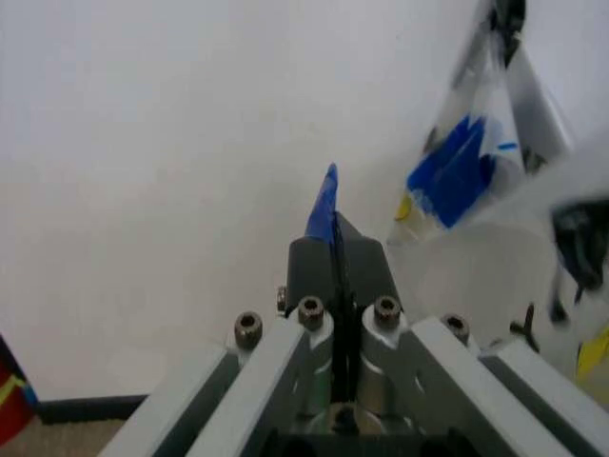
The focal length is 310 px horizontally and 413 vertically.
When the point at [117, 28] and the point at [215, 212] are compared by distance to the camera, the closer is the point at [117, 28].
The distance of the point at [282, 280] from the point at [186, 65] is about 11.3 inches.
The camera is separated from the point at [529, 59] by 16.3 inches.
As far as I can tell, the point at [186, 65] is 15.0 inches from the camera.
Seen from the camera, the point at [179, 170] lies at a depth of 17.2 inches.
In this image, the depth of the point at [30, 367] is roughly 22.4 inches.
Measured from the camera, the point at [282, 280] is 21.0 inches away.
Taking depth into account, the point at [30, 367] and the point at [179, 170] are 17.1 inches apart.
